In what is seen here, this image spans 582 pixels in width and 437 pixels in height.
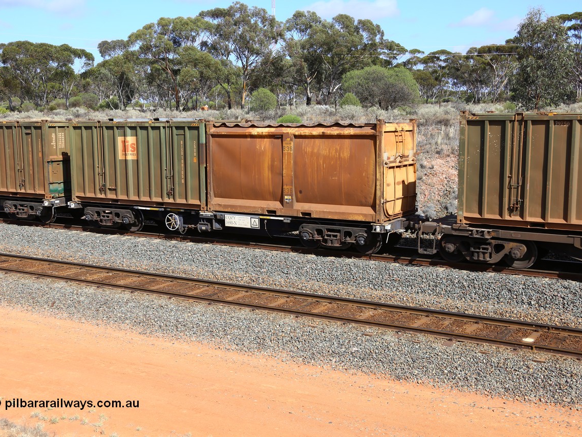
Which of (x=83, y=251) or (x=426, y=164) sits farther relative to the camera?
(x=426, y=164)

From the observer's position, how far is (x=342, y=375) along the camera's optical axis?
8.44m

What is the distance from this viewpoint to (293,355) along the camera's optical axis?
909cm

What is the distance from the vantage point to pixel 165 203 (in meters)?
16.9

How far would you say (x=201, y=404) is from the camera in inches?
298

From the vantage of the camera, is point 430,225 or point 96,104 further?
point 96,104

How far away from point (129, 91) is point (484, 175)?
194ft

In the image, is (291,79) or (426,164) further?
(291,79)

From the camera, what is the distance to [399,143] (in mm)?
14448

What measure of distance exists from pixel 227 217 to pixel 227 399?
849 cm

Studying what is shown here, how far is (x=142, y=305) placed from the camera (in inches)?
450

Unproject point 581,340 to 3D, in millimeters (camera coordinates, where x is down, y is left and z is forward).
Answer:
(1851, -4393, 9210)

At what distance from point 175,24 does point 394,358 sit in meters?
50.0

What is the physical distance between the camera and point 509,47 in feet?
198

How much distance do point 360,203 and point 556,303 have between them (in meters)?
4.88

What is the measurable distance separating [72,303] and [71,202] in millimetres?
7621

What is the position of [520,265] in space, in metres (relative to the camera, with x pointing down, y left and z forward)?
(0.96, -4.76, 12.61)

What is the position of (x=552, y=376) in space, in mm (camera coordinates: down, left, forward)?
(2071, -3425, 7969)

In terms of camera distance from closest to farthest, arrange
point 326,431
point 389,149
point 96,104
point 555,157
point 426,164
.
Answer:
point 326,431, point 555,157, point 389,149, point 426,164, point 96,104

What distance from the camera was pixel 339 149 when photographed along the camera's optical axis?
14.1 metres

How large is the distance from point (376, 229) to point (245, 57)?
147ft

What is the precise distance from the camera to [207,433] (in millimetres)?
6830

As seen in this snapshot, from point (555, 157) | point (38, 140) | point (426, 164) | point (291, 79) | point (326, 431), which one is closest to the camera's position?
point (326, 431)
